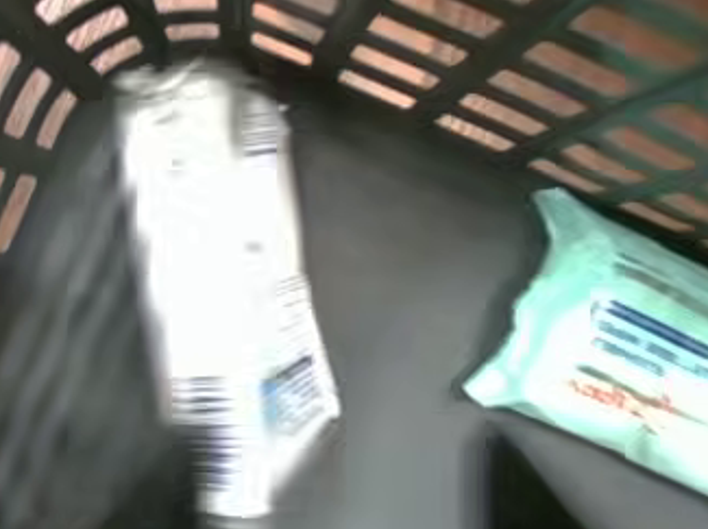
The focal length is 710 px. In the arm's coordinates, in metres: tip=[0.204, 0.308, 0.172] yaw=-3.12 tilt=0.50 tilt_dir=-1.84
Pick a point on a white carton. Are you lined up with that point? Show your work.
White carton: at (214, 292)
Where the gripper would land: (280, 326)
Error right in the picture ≈ -0.021 m
Error up in the picture ≈ 0.012 m
Picture right, in the arm's axes = (cos(yaw), sin(yaw)) = (cos(-3.12), sin(-3.12)) = (-1.000, -0.022)
Picture up, in the arm's axes = (-sin(yaw), cos(yaw)) = (0.022, -1.000)
Move = error right × picture right + error up × picture up = -0.021 × (-1.000, -0.022) + 0.012 × (0.022, -1.000) = (0.021, -0.012) m
Target = tip + move = (0.204, 0.308) + (0.021, -0.012) = (0.225, 0.296) m
Length of the move = √(0.021² + (-0.012)²) = 0.024 m
Lined up (within 0.02 m)? 0.024 ≥ 0.02, so no
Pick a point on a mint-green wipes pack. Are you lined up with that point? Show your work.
Mint-green wipes pack: at (656, 355)
Where the gripper would land: (280, 326)
Error right in the picture ≈ 0.128 m
Error up in the picture ≈ -0.011 m
Picture right, in the arm's axes = (cos(yaw), sin(yaw)) = (cos(-3.12), sin(-3.12)) = (-1.000, -0.022)
Picture up, in the arm's axes = (-sin(yaw), cos(yaw)) = (0.022, -1.000)
Move = error right × picture right + error up × picture up = 0.128 × (-1.000, -0.022) + (-0.011) × (0.022, -1.000) = (-0.128, 0.008) m
Target = tip + move = (0.204, 0.308) + (-0.128, 0.008) = (0.076, 0.316) m
Length of the move = √((-0.128)² + 0.008²) = 0.128 m
Lined up (within 0.02 m)? 0.128 ≥ 0.02, so no
